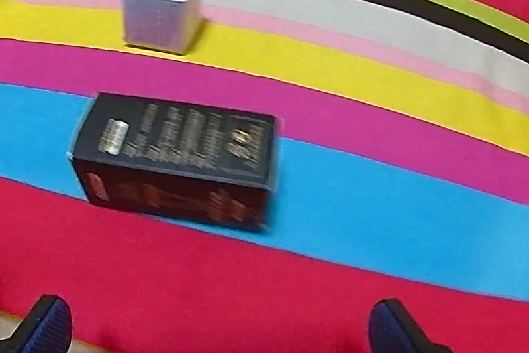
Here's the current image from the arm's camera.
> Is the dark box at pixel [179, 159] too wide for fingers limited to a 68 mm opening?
no
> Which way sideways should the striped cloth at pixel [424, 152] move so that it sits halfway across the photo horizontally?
left
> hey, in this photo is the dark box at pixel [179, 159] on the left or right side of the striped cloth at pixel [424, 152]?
left
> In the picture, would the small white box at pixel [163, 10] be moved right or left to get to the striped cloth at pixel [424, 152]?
right
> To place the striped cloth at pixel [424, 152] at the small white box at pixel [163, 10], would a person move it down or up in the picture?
up
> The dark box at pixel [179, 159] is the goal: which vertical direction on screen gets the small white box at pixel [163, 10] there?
down
